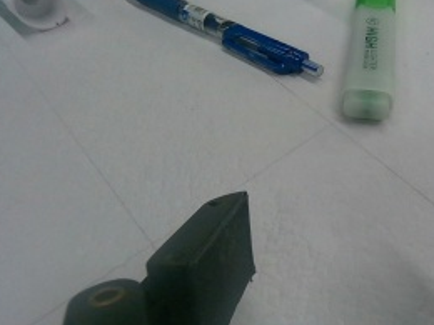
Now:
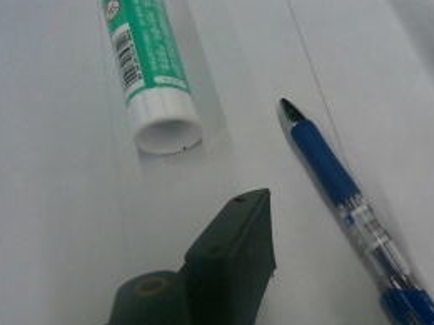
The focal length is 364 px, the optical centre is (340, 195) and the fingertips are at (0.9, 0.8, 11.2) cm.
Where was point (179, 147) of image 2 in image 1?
[53, 23]
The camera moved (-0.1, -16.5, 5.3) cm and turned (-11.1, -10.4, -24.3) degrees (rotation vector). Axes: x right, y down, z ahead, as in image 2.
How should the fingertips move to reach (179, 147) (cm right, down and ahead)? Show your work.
Match in image 1: (53, 23)
Lens distortion: small
With the camera's turn undone = (53, 23) rotated by (11.1, 10.4, 24.3) degrees = (224, -146)
Shift in y = -146 − 147 = -293 px
Pixels from centre = -146 − 195 = -341 px
Depth = (focal length × move down − pixels from centre × move ahead) / shift = (364 × (-16.5) − (-341) × 5.3) / (-293) = (-6006 − (-1807.3)) / (-293) = -4198.7 / (-293) = 14.3 cm
Right of the camera = (x − centre x) × depth / focal length = (179 − 340) × 14.3 / 364 = -6.3 cm
Down from the camera = (y − centre y) × depth / focal length = (147 − 195) × 14.3 / 364 = -1.9 cm
Offset = (right, down, depth) − fingertips = (-6.3, -1.9, 14.3) − (0.9, 0.8, 11.2) = (-7.2, -2.7, 3.1) cm
Would the fingertips close on that exact spot? no
